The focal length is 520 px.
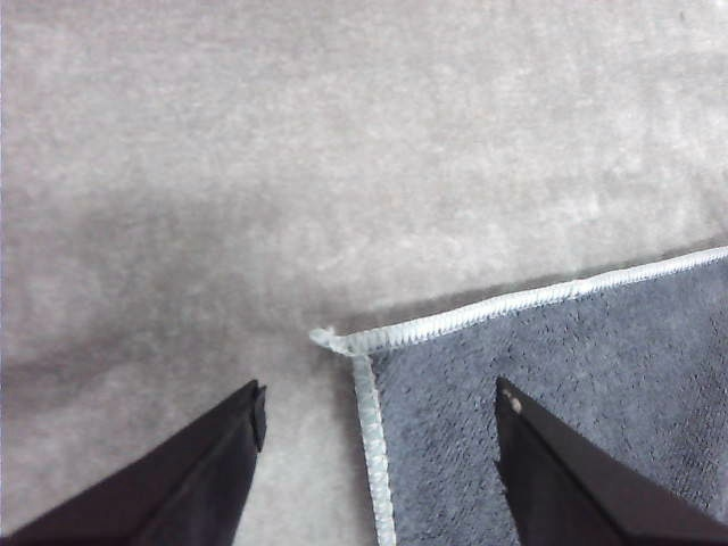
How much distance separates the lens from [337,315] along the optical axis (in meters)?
0.15

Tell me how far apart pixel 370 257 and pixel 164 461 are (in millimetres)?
88

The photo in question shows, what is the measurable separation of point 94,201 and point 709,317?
10.10 inches

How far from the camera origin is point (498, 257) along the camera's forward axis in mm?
185

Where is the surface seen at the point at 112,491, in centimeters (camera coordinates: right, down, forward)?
(-4.0, 3.3, 7.8)

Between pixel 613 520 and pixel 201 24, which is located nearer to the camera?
pixel 613 520

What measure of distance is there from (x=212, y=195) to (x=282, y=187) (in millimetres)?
20

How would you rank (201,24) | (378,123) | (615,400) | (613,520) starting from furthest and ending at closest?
1. (615,400)
2. (378,123)
3. (201,24)
4. (613,520)

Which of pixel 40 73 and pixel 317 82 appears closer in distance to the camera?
pixel 40 73

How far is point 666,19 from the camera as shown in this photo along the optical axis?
0.814 feet

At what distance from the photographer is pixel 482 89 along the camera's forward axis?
0.19m

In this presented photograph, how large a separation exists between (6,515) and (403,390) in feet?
0.34

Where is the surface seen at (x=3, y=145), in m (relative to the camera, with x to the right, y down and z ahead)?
(-0.085, -0.029, 0.117)

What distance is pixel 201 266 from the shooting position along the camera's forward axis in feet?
0.45

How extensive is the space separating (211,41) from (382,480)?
0.442 feet

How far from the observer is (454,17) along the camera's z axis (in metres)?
0.18

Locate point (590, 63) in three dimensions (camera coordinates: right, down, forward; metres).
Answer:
(0.089, -0.088, 0.218)

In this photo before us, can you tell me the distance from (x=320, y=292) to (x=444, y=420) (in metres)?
0.06

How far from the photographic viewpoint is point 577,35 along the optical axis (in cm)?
21.6

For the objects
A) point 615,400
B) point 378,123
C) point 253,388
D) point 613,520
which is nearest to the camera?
point 613,520

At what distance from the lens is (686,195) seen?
0.801 feet

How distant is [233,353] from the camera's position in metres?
0.14
